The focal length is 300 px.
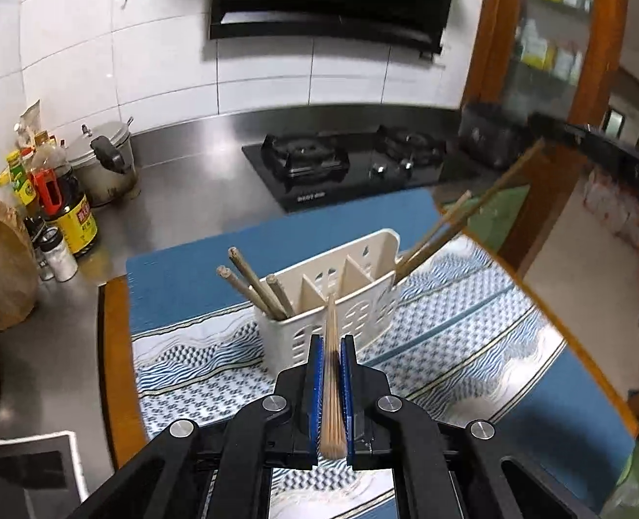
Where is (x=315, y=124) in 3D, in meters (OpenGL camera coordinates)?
(-0.019, 0.500, -1.034)

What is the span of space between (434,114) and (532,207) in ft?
2.071

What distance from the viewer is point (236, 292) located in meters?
0.469

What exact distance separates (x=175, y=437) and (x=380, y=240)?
34.7 centimetres

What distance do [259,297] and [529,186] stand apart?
1325mm

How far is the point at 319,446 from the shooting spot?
0.233 feet

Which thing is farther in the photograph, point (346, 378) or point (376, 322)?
point (376, 322)

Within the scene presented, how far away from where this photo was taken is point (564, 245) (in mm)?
2044

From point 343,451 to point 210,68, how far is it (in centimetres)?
100.7

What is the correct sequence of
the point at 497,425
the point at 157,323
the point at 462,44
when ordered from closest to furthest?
the point at 497,425 → the point at 157,323 → the point at 462,44

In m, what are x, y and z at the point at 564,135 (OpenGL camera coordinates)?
(0.160, 0.084, -0.136)

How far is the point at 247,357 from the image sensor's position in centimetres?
39.0

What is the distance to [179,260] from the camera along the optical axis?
0.498 meters

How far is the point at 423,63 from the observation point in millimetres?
1045

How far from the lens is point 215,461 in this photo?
6.4 cm

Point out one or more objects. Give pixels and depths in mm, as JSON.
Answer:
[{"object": "wooden chopstick", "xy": [332, 392], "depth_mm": 90}, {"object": "blue patterned mat", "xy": [452, 343], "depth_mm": 420}, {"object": "white slotted utensil caddy", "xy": [354, 314], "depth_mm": 325}]

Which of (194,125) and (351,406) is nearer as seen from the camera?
(351,406)

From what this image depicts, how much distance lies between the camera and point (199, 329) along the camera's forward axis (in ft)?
1.363
